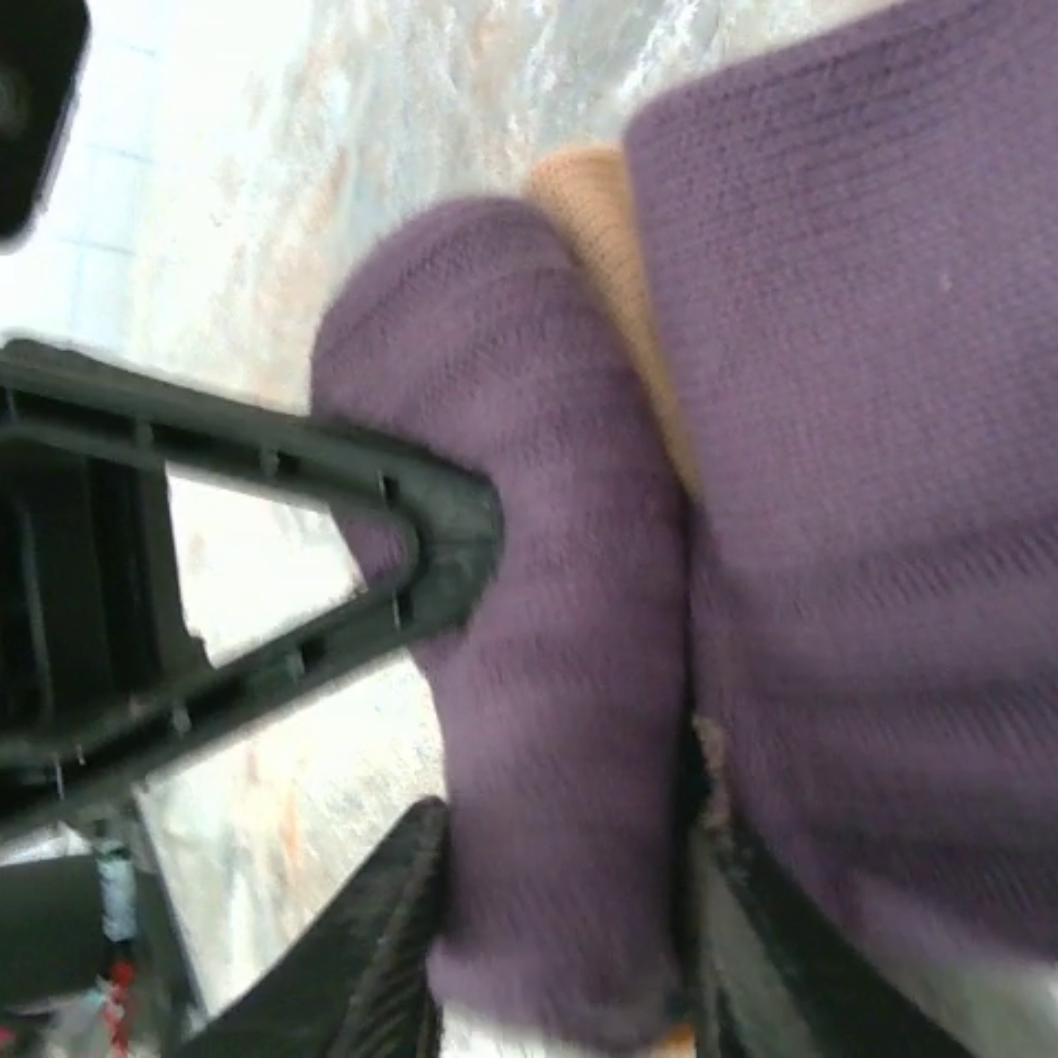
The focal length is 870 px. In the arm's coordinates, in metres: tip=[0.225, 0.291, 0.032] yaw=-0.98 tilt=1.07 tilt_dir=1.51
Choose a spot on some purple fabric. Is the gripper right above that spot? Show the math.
Purple fabric: at (946, 230)
Where the gripper would land: (729, 817)
Error right in the picture ≈ 0.040 m
Error up in the picture ≈ 0.058 m
Picture right, in the arm's axes = (cos(yaw), sin(yaw)) = (cos(-0.98), sin(-0.98)) = (0.557, -0.830)
Picture up, in the arm's axes = (-sin(yaw), cos(yaw)) = (0.830, 0.557)
Move = error right × picture right + error up × picture up = 0.040 × (0.557, -0.830) + 0.058 × (0.830, 0.557) = (0.070, -0.001) m
Goal = tip + move = (0.225, 0.291) + (0.070, -0.001) = (0.295, 0.290) m
Length of the move = √(0.070² + (-0.001)²) = 0.070 m
Lined up (within 0.02 m)? 0.070 ≥ 0.02, so no
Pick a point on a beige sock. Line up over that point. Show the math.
Beige sock: at (578, 186)
Where the gripper would land: (729, 817)
Error right in the picture ≈ -0.005 m
Error up in the picture ≈ 0.080 m
Picture right, in the arm's axes = (cos(yaw), sin(yaw)) = (cos(-0.98), sin(-0.98)) = (0.557, -0.830)
Picture up, in the arm's axes = (-sin(yaw), cos(yaw)) = (0.830, 0.557)
Move = error right × picture right + error up × picture up = -0.005 × (0.557, -0.830) + 0.080 × (0.830, 0.557) = (0.064, 0.049) m
Goal = tip + move = (0.225, 0.291) + (0.064, 0.049) = (0.289, 0.340) m
Length of the move = √(0.064² + 0.049²) = 0.081 m
Lined up to begin with (within 0.02 m)? 0.081 ≥ 0.02, so no
